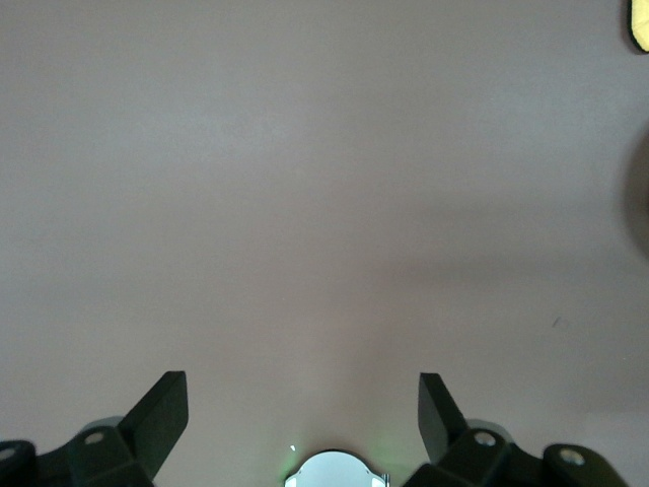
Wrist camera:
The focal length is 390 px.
> Camera-wise, pixel 117,426 or pixel 616,361, which is closer?
(A) pixel 616,361
(B) pixel 117,426
(B) pixel 117,426
> Determine whether pixel 604,361 is positioned at a distance of less than 40 cm from the camera.
(A) Yes
(B) No
(B) No
> how far away is pixel 327,387 from pixel 117,426
(A) 62 cm
(B) 480 cm
(C) 123 cm
(D) 243 cm
(A) 62 cm
> Camera-to-pixel 60,230 range?
(A) 160 cm
(B) 42 cm
(C) 103 cm
(D) 66 cm
(D) 66 cm
> Checking: how far is pixel 353,295 from my camera right now?
(A) 38 cm
(B) 66 cm
(B) 66 cm
> From the camera's point of view, is pixel 107,263 more than 100 cm away?
(A) No
(B) Yes
(A) No
> At what distance from the camera does pixel 327,387 appear?
(A) 34 cm
(B) 100 cm
(C) 49 cm
(D) 70 cm
(D) 70 cm
